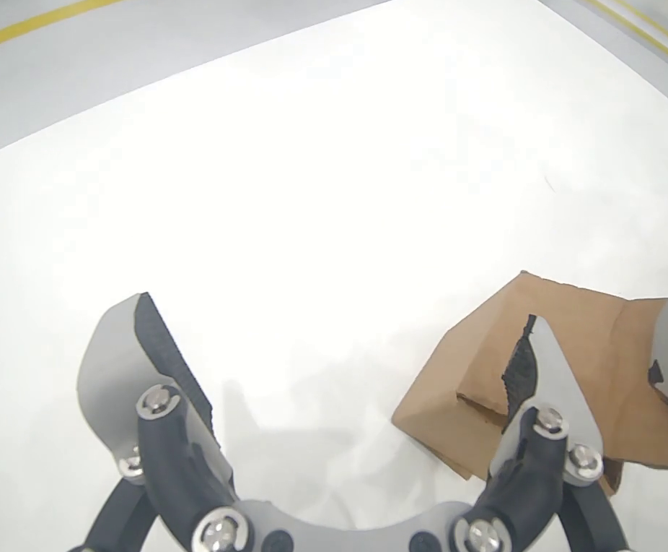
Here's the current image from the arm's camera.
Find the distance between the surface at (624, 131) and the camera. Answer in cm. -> 39.7
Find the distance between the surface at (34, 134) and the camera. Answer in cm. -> 26.2
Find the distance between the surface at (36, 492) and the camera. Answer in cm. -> 16.3
